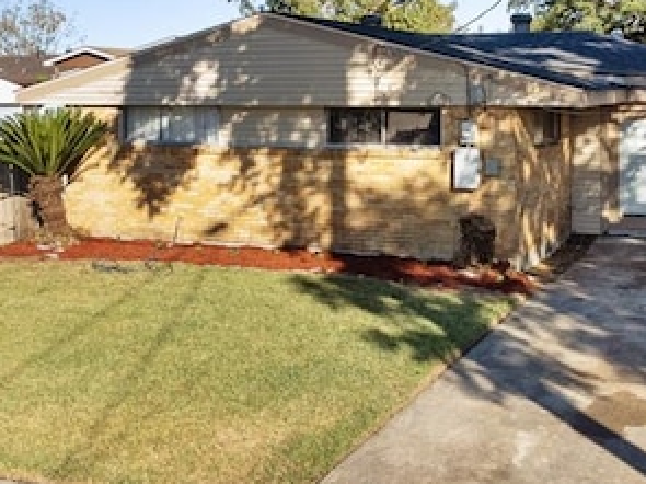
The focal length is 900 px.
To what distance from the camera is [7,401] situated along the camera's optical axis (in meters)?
7.19

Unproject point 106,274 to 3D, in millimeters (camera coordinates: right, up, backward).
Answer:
(-2961, -448, -12310)

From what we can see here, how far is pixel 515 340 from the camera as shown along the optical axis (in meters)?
9.17

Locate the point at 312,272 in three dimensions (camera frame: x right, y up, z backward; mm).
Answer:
(-151, -419, -12342)

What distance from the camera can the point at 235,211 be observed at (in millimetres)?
14341

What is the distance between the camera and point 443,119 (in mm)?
12769

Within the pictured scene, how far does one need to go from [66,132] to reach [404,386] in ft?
28.8

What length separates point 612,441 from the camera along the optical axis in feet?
21.1

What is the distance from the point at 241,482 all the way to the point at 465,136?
7801 mm

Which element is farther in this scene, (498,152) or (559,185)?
(559,185)

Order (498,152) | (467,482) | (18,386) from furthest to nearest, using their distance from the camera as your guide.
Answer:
(498,152) > (18,386) > (467,482)

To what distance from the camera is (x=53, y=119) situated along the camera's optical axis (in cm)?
1413

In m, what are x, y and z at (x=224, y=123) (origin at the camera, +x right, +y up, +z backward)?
(-1.57, 1.88, -14.34)

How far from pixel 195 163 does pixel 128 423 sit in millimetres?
8307

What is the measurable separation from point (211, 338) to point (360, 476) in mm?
3446

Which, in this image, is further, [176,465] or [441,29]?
[441,29]

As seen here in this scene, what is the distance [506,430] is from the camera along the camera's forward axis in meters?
6.65

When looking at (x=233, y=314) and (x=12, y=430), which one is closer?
(x=12, y=430)

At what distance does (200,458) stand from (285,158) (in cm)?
834

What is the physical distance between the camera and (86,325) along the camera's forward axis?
9539 millimetres

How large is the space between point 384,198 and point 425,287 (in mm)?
2270

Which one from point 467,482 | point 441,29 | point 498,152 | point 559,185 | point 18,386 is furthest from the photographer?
point 441,29

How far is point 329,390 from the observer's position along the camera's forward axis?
7400 mm
